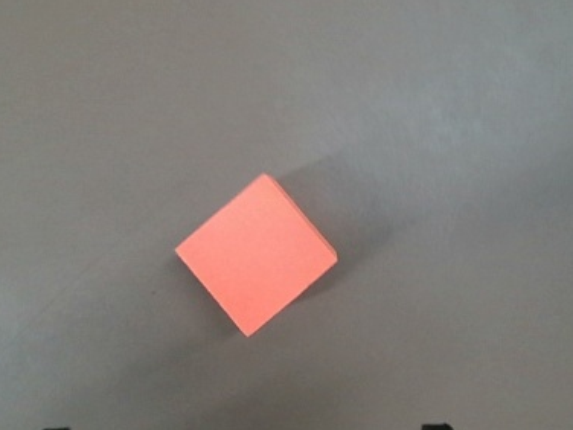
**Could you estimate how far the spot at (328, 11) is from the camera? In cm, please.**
34.8 cm

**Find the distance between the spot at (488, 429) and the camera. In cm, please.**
34.9 cm

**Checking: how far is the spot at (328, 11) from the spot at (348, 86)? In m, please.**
0.046 m

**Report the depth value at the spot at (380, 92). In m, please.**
0.348 m

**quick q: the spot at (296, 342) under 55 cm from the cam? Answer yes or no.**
Yes

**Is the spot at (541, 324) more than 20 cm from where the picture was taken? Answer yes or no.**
Yes

